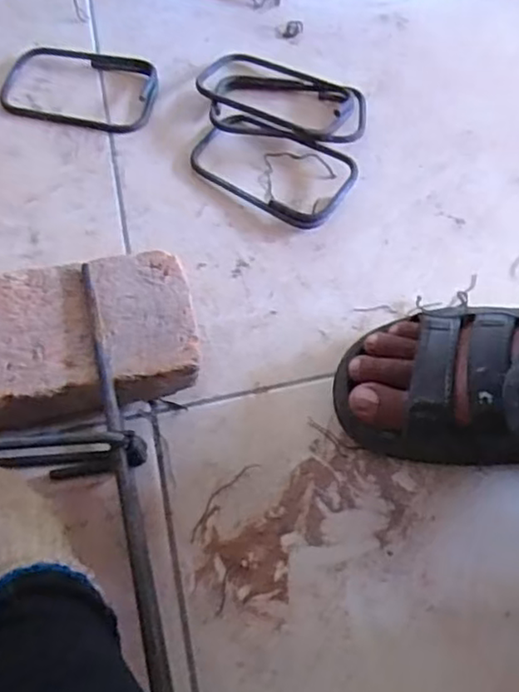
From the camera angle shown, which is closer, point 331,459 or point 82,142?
point 331,459

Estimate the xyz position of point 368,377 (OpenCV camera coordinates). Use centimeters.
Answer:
(7.7, 2.2, 46.6)

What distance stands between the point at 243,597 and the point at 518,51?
22.57 inches

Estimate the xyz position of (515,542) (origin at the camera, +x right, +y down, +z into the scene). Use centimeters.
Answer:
(17.3, 13.3, 44.2)

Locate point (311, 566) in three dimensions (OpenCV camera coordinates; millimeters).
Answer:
(35, 147, 440)

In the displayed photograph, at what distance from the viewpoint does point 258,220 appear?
561 millimetres

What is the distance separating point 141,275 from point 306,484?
189 mm

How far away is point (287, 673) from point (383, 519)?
0.381 feet

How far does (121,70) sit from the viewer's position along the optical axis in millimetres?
635

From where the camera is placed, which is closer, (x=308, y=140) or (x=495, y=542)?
(x=495, y=542)

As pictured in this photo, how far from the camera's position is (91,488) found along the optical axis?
467 mm

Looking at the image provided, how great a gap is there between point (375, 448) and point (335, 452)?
0.029 m

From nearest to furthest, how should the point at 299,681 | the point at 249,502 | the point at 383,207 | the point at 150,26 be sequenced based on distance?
the point at 299,681 → the point at 249,502 → the point at 383,207 → the point at 150,26

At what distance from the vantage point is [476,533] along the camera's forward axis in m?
0.445

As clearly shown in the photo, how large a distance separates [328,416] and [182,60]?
1.273 ft

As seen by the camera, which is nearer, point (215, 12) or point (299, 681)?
point (299, 681)

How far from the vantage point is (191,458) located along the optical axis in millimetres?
474

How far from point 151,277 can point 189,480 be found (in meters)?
0.146

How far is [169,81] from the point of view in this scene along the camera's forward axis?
0.633m

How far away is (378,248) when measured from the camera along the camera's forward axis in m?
0.551

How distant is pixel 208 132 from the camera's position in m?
0.593

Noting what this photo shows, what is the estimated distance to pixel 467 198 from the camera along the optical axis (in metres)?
0.571

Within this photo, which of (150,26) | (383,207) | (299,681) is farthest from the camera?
(150,26)
